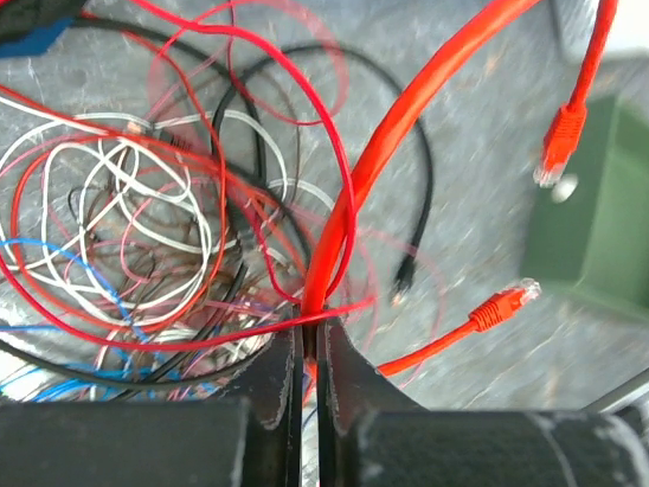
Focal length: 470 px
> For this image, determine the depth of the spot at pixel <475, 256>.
435 mm
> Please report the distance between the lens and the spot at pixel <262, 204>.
344 mm
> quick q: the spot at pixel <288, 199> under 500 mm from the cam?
yes
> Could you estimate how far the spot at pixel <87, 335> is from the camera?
293 mm
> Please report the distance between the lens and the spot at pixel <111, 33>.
314 mm
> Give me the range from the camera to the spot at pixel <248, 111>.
350 mm
